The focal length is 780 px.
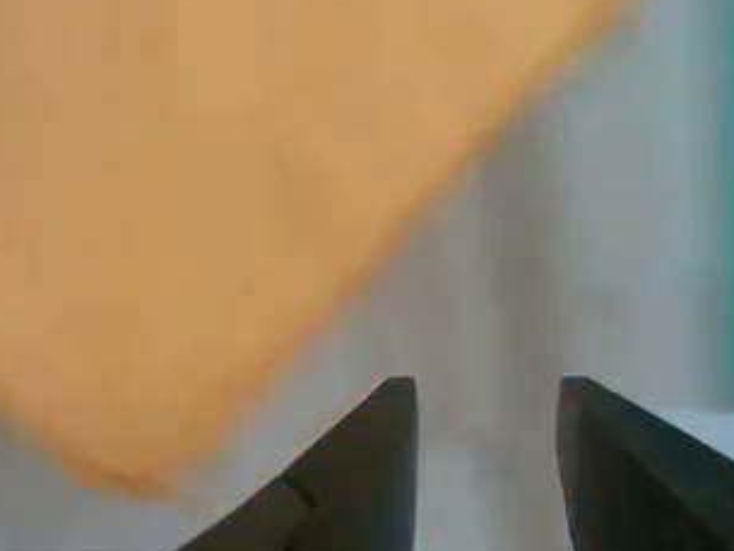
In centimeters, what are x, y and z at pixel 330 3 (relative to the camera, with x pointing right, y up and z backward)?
(-0.9, 7.0, -20.1)

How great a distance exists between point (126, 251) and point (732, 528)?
0.457 ft

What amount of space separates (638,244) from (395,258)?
0.354ft

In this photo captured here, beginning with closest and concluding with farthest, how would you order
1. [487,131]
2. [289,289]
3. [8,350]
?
[8,350] < [289,289] < [487,131]

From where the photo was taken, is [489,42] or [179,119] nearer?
[179,119]

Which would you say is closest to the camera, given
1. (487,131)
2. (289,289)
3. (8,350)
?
(8,350)

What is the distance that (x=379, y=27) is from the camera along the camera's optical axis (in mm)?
210

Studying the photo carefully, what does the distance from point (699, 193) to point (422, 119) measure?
13.7 cm

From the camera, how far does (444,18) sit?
22.2 centimetres

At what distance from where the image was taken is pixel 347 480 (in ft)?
0.242

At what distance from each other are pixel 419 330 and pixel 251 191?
2.46 inches

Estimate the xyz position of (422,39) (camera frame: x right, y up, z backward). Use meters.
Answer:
(0.016, 0.066, -0.218)

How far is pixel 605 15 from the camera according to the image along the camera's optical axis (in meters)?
0.263

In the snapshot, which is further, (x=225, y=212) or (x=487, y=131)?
(x=487, y=131)

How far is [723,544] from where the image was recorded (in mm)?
60

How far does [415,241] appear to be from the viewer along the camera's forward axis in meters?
0.217

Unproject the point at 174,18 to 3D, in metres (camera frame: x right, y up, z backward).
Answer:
(-0.043, 0.058, -0.178)

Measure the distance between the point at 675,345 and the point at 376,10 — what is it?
0.550 feet

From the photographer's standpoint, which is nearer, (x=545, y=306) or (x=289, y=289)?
(x=289, y=289)

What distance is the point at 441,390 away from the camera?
0.729 feet

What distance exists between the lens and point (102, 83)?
0.555 feet

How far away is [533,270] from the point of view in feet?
0.799

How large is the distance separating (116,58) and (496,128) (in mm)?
113
